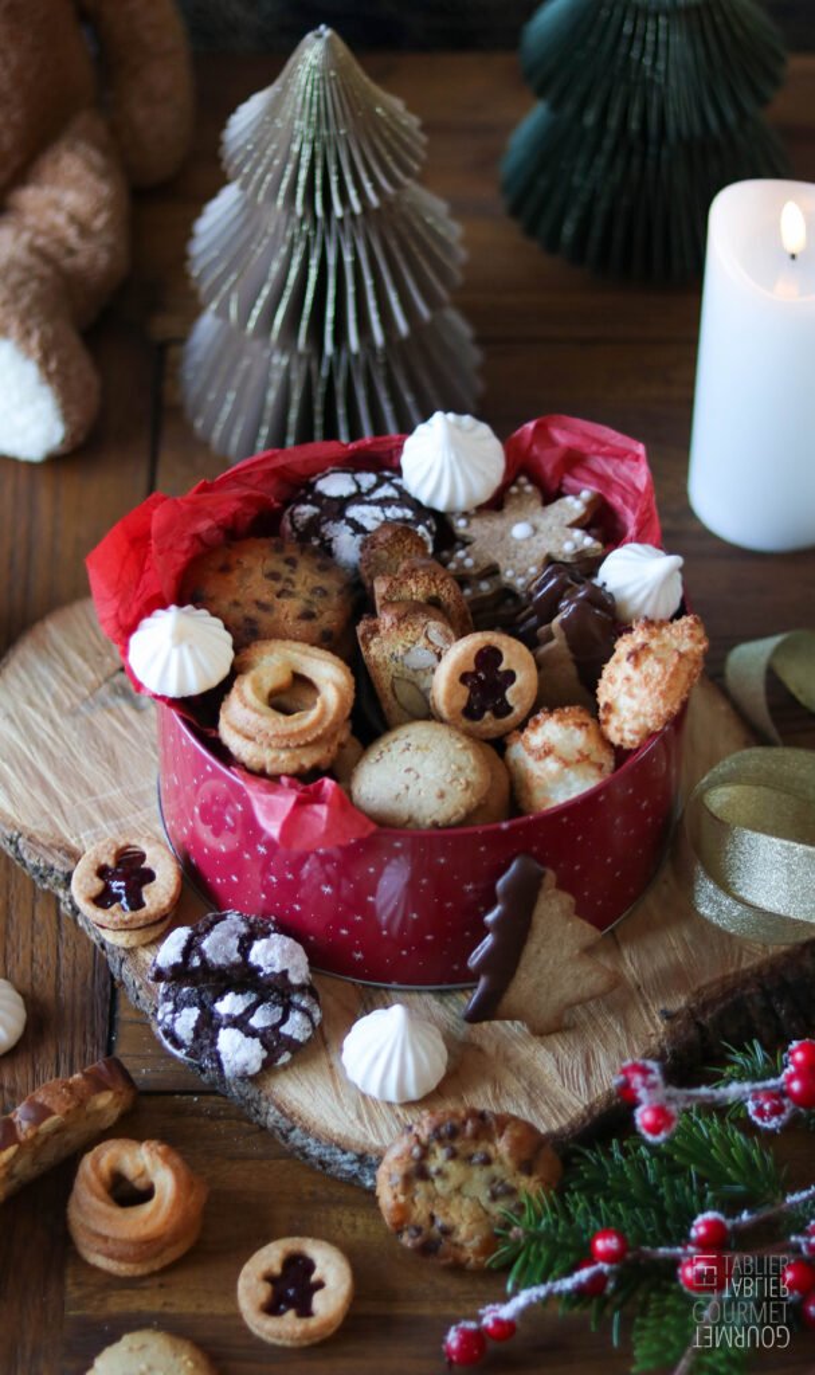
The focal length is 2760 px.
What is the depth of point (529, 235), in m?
1.290
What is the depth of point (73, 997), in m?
1.032
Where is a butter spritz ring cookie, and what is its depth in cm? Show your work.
Position in the image: (134, 1206)
Opposite edges: (79, 1253), (185, 1163)
Span in pixels = √((185 - 79)² + (1253 - 1163)²) = 139 px
True span ≈ 4.8 cm
Depth = focal length × true span / span in pixels = 2760 × 4.8 / 139 = 95.3 cm
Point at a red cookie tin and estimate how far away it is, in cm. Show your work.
Position in the image: (314, 823)
Opposite edges: (199, 485), (599, 927)
Span in pixels = √((599 - 199)² + (927 - 485)²) = 596 px
True span ≈ 21.4 cm
Depth = focal length × true span / span in pixels = 2760 × 21.4 / 596 = 99.1 cm
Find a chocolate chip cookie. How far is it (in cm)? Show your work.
Position in the image: (461, 1182)
Opposite edges: (388, 1225), (540, 1135)
Span in pixels = √((540 - 388)² + (1225 - 1135)²) = 177 px
True span ≈ 6.1 cm
Depth = focal length × true span / span in pixels = 2760 × 6.1 / 177 = 95.1 cm
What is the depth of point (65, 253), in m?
1.206
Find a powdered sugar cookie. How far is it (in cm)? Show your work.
Position in the image: (234, 994)
Opposite edges: (165, 940), (300, 1048)
Span in pixels = √((300 - 165)² + (1048 - 940)²) = 173 px
True span ≈ 6.1 cm
Depth = focal length × true span / span in pixels = 2760 × 6.1 / 173 = 97.3 cm
